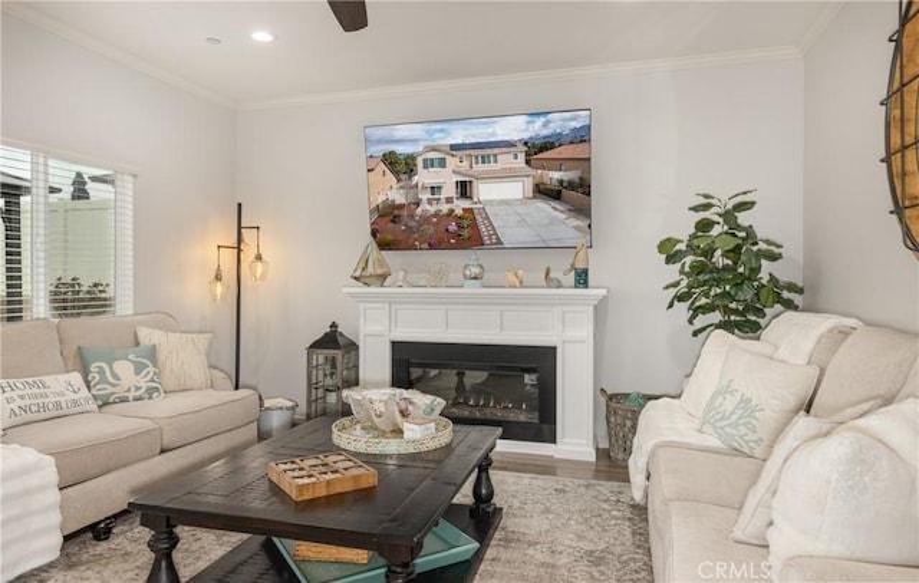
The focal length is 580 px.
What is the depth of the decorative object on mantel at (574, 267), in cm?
395.5
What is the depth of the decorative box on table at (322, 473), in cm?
195.0
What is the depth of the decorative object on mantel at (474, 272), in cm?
414.5
